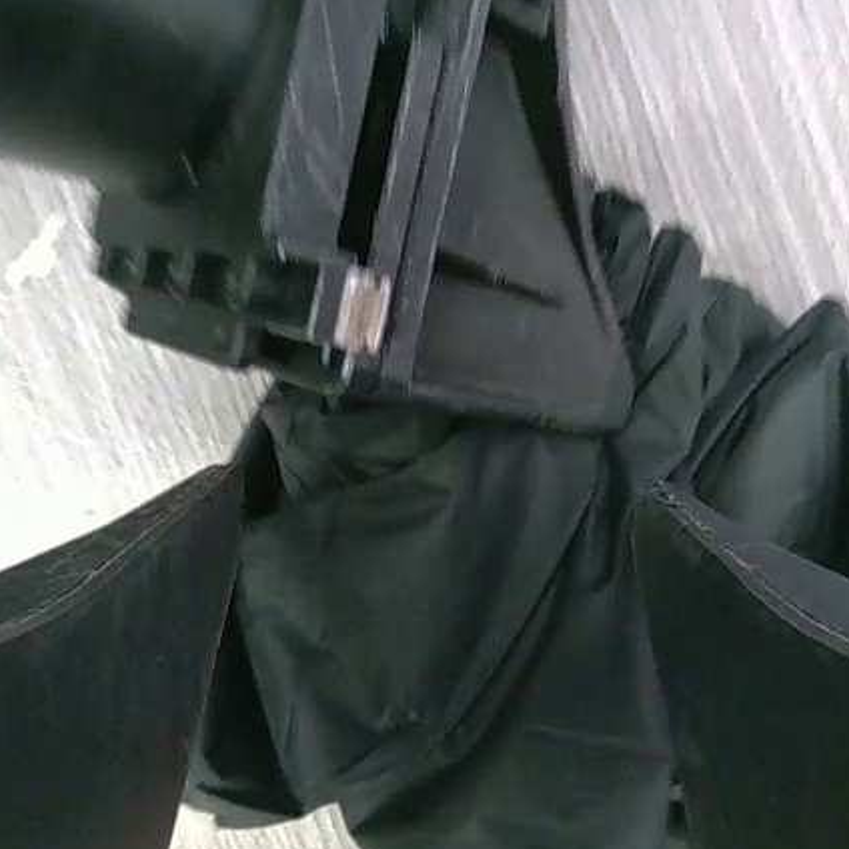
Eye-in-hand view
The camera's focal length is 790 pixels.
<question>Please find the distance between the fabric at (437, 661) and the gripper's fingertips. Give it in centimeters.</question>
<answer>approx. 4.5 cm</answer>
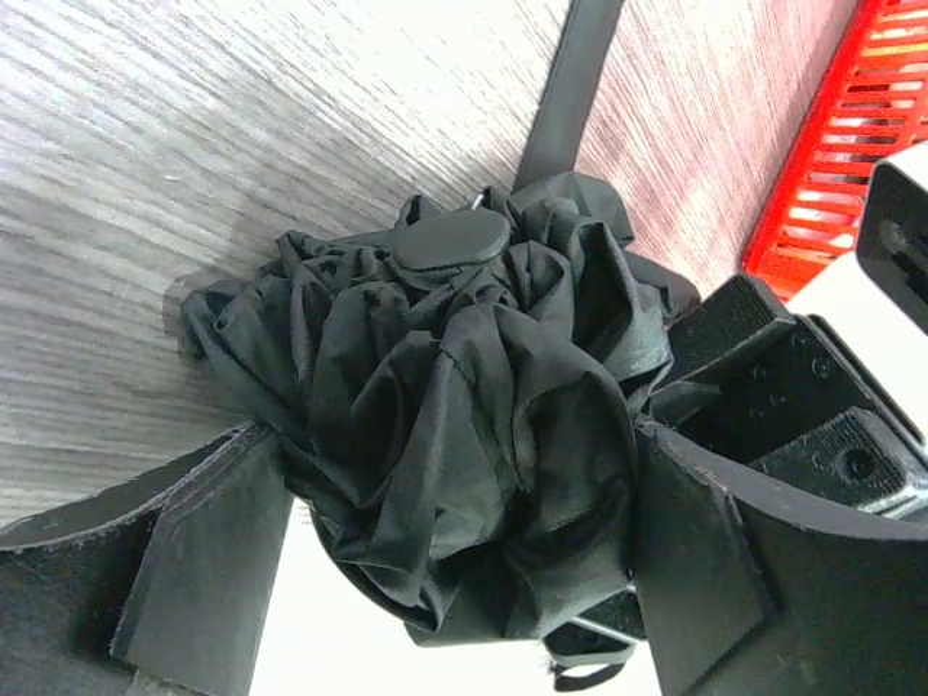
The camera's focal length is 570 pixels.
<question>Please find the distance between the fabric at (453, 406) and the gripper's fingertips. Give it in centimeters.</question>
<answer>approx. 4.4 cm</answer>
